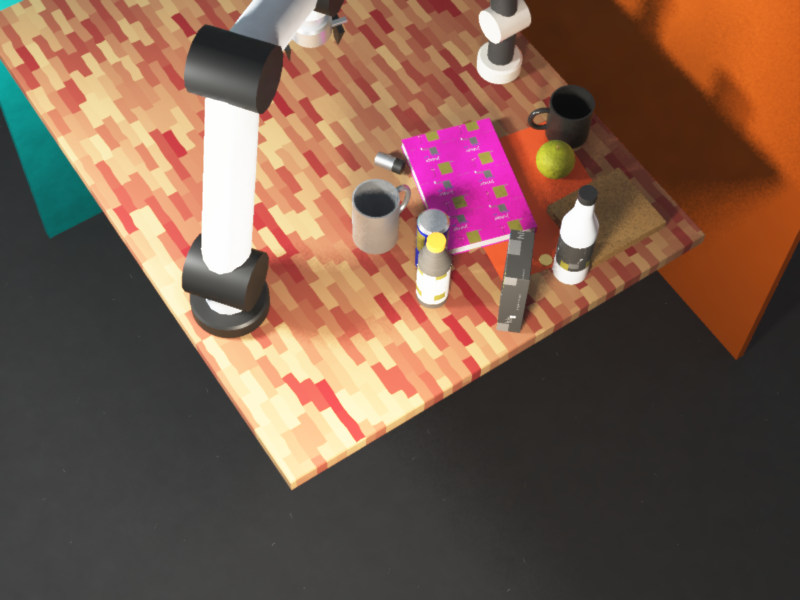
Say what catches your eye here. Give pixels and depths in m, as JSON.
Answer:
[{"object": "bottle", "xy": [433, 272], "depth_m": 2.285}, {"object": "book", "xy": [469, 184], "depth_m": 2.489}]

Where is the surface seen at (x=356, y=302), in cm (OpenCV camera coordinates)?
(-7.3, 0.4, 238.9)

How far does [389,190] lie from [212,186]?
1.228ft

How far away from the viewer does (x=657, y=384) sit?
10.393 feet

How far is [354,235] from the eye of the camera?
2428 mm

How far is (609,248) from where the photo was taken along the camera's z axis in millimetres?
2427

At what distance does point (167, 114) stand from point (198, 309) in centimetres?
43.7

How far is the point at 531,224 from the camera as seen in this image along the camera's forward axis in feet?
8.038

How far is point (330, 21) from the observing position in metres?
2.273

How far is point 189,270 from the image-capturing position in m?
2.250

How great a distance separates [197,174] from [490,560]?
1037 mm

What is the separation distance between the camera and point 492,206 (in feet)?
8.094

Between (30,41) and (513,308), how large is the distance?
106.7cm

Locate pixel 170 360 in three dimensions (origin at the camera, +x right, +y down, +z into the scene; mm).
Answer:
(-512, 135, 3173)

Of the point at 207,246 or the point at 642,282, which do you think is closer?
the point at 207,246

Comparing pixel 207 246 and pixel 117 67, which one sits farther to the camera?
pixel 117 67

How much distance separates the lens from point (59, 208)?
3.262 m

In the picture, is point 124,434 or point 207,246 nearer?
point 207,246
